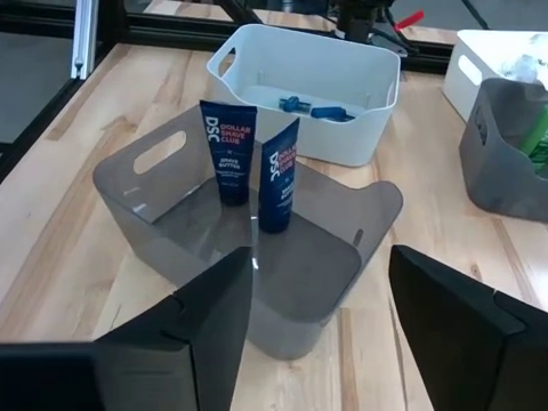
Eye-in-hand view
Input: 0.1 metres forward along the gripper axis — would that still leave it short of the smoky grey tray @ (183, 230)?
(A) No
(B) Yes
Output: B
Input: sideways move needed to align with the smoky grey tray @ (183, 230)?
(A) left: 0.11 metres
(B) right: 0.11 metres
Output: A
